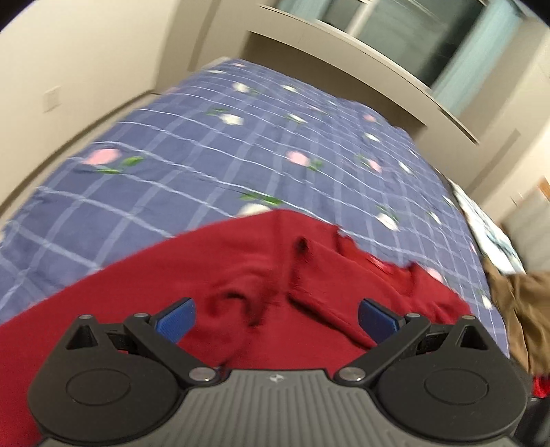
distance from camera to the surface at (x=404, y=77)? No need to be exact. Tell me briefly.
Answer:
Around 127 centimeters.
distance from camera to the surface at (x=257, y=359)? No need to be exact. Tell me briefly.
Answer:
Around 20 centimeters.
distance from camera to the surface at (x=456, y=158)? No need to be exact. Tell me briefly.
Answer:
Around 159 centimeters.
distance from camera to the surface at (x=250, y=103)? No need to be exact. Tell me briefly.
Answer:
Around 60 centimeters.
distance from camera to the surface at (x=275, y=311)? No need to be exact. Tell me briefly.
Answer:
Around 23 centimeters.
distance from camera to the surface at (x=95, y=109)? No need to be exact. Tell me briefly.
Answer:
Around 97 centimeters.
